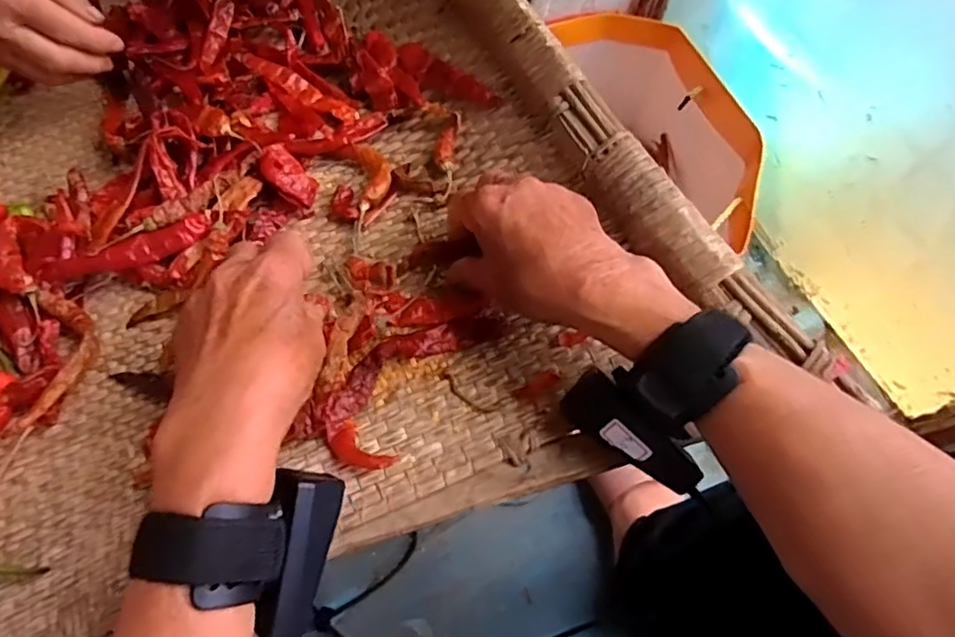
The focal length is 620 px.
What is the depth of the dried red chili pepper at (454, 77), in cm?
47.6
